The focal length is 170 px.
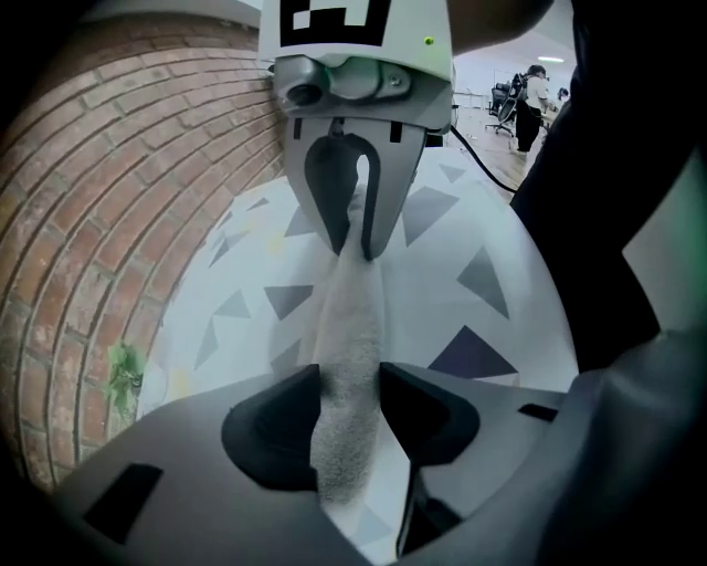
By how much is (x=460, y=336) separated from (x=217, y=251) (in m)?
0.407

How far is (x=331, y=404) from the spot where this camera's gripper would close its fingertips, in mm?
35

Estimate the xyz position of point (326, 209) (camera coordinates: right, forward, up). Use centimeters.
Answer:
(-1.8, 12.7, 6.1)

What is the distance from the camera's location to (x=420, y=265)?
0.155 meters

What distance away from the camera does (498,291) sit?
12.0 centimetres

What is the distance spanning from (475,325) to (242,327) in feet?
0.765

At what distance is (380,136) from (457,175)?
9.26 inches

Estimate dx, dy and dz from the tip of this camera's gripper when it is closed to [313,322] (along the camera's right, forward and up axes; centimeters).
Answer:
(-4.2, 4.3, 1.8)

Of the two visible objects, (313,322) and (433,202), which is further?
(433,202)

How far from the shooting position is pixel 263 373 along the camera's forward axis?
138mm

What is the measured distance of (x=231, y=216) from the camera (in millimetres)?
356

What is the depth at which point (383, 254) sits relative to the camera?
17.3cm

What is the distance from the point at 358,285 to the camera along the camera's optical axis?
5.10 inches

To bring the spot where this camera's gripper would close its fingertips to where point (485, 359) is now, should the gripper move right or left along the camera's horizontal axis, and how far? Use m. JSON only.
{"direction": "right", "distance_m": 0.095}

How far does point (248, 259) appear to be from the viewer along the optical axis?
235 millimetres

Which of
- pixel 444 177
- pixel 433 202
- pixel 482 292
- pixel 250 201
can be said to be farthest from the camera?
pixel 250 201

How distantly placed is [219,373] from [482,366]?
10.02 inches

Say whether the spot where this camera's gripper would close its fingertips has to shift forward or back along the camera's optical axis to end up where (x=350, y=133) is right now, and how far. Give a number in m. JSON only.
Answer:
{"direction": "back", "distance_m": 0.030}

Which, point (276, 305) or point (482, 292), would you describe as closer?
point (482, 292)

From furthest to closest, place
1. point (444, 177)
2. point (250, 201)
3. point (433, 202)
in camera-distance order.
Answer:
point (250, 201), point (444, 177), point (433, 202)

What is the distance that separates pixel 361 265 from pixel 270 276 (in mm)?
130

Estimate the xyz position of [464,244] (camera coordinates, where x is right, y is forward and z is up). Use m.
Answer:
(0.122, 0.153, 0.042)

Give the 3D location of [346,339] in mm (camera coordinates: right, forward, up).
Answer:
(-2, 114, -39)

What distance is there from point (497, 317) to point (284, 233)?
27.9 cm

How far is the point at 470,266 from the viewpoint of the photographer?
14.0 centimetres

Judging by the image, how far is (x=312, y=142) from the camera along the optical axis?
91 mm
